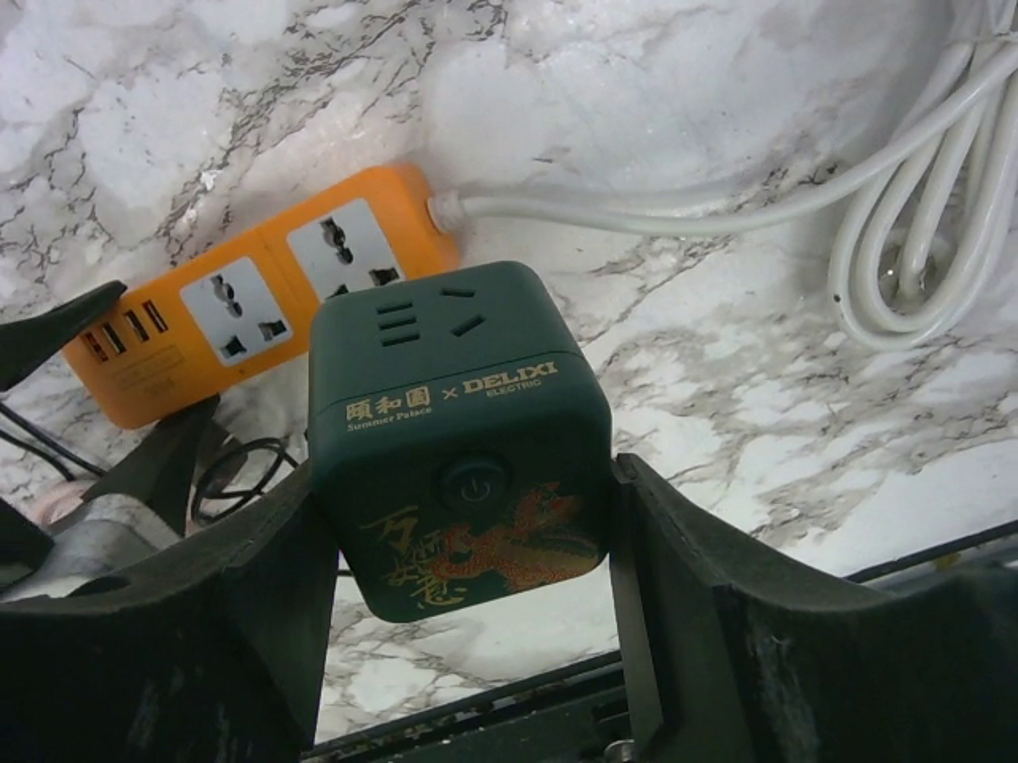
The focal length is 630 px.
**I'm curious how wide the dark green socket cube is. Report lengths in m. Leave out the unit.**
0.054

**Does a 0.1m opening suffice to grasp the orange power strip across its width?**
Yes.

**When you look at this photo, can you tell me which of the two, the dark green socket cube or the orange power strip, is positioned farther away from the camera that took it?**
orange power strip

